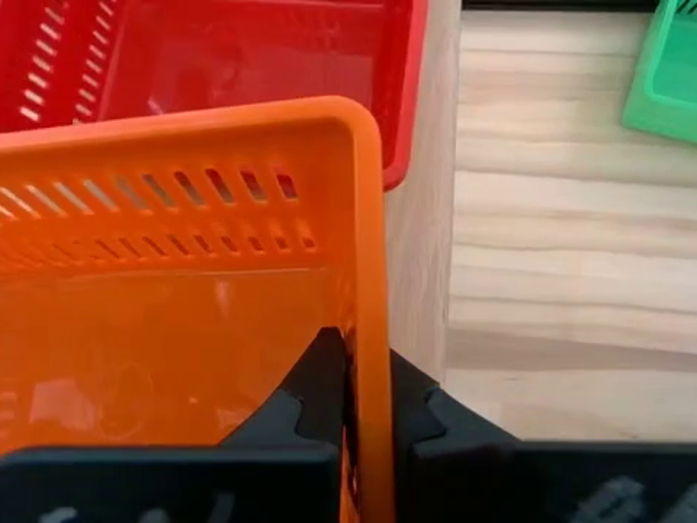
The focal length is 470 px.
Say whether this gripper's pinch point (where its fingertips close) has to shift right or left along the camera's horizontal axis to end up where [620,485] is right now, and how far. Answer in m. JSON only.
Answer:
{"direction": "right", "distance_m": 0.022}

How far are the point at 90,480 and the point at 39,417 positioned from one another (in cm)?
15.0

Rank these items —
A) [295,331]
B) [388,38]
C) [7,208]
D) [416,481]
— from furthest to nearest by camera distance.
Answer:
[388,38], [295,331], [7,208], [416,481]

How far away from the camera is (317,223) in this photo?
132 millimetres

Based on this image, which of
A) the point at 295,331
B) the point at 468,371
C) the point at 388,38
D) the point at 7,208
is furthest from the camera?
the point at 468,371

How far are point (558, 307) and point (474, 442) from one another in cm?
31.8

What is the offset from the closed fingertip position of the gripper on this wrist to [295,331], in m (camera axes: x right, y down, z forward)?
(-0.017, 0.004, 0.043)

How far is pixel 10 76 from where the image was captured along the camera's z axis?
0.168 m

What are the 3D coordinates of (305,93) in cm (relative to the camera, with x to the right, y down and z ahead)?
(-2.1, -7.8, 21.8)

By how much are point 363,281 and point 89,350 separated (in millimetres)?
120

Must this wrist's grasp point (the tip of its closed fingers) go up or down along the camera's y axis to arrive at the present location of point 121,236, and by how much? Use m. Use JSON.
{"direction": "up", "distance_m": 0.027}

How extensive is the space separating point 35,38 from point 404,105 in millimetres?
150

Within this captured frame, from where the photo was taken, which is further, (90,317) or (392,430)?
(90,317)

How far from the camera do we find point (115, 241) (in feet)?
0.455

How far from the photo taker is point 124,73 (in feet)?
0.708

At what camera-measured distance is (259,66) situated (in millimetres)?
222

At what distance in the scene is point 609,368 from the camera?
0.342 m

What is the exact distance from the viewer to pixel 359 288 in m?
0.081

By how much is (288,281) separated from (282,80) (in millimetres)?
113

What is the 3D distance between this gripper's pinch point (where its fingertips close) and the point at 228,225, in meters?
0.050

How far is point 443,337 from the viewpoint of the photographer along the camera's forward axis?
0.206 metres

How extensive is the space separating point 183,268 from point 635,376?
0.322 metres

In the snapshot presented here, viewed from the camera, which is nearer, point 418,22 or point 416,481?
point 416,481

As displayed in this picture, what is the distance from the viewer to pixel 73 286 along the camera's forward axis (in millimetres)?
158

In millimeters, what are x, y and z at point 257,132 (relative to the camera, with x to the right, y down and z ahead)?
(-19, -27, 97)

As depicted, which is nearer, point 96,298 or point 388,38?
point 96,298

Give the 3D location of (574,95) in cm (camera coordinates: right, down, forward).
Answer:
(16.9, -12.6, 37.3)
